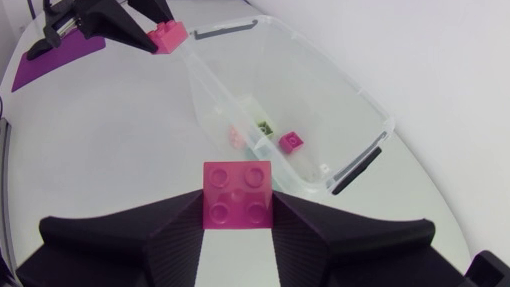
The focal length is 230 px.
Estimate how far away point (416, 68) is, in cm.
39.5
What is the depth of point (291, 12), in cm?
66.8
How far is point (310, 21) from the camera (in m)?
0.62
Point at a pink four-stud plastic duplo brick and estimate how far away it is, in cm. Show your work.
Location: (237, 181)
Edge pixels: (237, 162), (237, 228)
Apparent size = 228 - 162 = 66 px
Real size ≈ 3.1 cm
Depth = focal length * real size / apparent size = 230 * 3.1 / 66 = 10.8 cm
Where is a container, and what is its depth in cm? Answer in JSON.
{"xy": [266, 81], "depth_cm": 42.9}
